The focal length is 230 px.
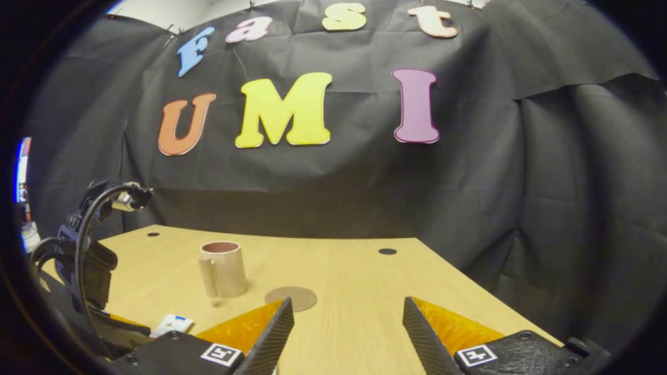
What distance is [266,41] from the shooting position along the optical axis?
843mm

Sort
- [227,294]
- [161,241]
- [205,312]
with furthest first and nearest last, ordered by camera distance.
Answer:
[161,241] > [227,294] > [205,312]

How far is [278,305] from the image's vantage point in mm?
130

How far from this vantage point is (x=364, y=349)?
213 millimetres

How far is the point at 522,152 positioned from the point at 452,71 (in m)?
0.432

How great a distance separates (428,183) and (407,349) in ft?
2.005

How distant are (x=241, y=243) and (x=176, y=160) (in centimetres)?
54.4

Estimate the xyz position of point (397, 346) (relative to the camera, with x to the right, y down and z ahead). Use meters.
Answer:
(0.077, 0.230, 0.214)

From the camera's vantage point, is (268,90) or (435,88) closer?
(435,88)

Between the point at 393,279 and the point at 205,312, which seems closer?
the point at 205,312

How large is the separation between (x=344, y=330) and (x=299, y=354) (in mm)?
80

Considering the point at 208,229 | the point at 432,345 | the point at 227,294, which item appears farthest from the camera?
the point at 208,229

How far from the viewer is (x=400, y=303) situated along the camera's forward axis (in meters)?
0.329

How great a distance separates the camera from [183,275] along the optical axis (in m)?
0.392

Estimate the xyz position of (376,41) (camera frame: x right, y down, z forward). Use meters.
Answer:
(0.163, -0.719, 0.772)

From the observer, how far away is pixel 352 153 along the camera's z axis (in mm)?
742

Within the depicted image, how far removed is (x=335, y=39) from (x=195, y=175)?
2.879 ft

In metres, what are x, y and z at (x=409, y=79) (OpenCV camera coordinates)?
(0.260, -0.445, 0.696)

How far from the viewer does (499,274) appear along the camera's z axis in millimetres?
632

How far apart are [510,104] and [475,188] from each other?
0.421m

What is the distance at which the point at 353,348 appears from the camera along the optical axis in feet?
0.715

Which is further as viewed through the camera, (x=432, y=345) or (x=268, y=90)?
(x=268, y=90)

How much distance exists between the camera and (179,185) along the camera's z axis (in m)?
0.813
